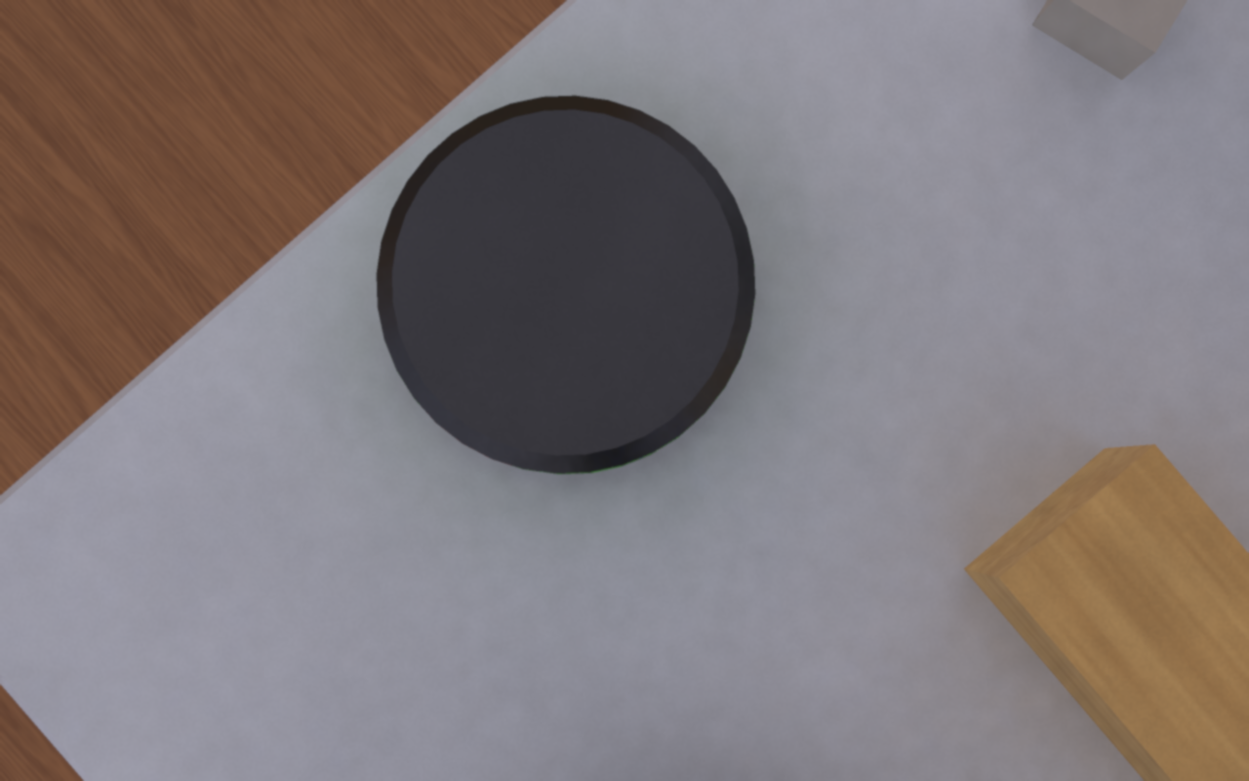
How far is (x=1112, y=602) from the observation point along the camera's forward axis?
44.7cm

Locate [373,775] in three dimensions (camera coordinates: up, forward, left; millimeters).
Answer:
(-91, 492, 59)

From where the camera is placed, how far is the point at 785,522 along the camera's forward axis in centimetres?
49.5

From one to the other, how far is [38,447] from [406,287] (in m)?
0.898

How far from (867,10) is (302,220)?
84.8cm

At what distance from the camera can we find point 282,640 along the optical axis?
1.619ft

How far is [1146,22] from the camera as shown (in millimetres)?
468

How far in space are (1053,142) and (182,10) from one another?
917 millimetres

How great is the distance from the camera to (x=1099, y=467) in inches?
18.77

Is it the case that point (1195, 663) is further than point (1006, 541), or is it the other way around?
point (1006, 541)

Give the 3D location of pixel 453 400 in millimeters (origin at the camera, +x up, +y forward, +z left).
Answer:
(-2, 461, 38)

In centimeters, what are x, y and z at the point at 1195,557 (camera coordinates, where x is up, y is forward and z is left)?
(-3.6, 44.7, -12.3)

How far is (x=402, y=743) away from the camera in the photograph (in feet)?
1.615

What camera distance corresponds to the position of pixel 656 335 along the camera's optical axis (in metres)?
0.461

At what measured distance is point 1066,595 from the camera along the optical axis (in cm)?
44.7

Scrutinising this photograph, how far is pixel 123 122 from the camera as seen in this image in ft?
4.296

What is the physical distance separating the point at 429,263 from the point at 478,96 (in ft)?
0.186

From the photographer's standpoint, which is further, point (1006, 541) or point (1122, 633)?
point (1006, 541)

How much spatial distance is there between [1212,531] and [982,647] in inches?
2.72

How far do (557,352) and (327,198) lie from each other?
2.856ft
